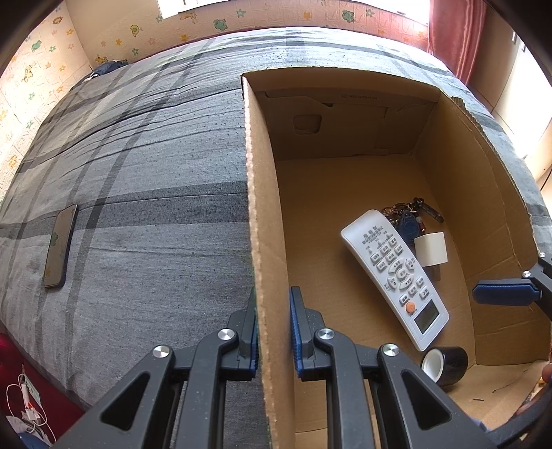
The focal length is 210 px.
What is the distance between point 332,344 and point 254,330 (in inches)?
1.29

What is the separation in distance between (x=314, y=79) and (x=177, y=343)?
0.267 meters

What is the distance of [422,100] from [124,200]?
1.305ft

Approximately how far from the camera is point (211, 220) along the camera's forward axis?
0.216 meters

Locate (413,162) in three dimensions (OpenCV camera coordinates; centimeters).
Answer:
(19.1, -10.3, 22.9)

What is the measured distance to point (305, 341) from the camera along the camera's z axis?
0.249 ft

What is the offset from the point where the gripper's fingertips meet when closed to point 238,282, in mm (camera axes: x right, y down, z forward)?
(-30, 4, 55)

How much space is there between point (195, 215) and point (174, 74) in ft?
1.753

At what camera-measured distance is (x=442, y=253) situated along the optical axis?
0.149 m

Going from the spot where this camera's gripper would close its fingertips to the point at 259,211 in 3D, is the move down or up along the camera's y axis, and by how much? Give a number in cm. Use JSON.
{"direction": "up", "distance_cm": 4.6}

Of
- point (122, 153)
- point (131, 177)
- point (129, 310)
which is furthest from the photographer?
point (122, 153)

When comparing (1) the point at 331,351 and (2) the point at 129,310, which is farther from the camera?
(2) the point at 129,310

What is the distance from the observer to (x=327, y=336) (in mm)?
77

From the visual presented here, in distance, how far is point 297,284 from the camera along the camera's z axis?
0.181 metres

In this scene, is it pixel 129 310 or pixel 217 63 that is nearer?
pixel 129 310

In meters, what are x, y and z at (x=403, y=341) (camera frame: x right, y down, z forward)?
(0.119, 0.093, 0.149)

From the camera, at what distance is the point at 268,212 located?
0.337 ft

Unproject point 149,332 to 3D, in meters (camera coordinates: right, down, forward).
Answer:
(-0.119, 0.090, 0.166)

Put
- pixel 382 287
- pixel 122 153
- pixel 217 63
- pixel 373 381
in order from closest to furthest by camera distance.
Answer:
1. pixel 373 381
2. pixel 382 287
3. pixel 122 153
4. pixel 217 63

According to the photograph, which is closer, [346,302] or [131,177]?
[346,302]

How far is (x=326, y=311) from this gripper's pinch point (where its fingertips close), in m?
0.066

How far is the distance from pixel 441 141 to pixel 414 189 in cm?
7.2

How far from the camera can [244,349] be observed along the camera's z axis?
0.240 ft

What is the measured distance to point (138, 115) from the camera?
0.353m

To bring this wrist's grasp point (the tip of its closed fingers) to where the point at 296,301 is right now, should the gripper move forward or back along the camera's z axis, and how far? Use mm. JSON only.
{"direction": "back", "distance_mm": 27}

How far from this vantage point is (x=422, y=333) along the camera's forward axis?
0.449 ft

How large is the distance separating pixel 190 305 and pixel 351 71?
260 millimetres
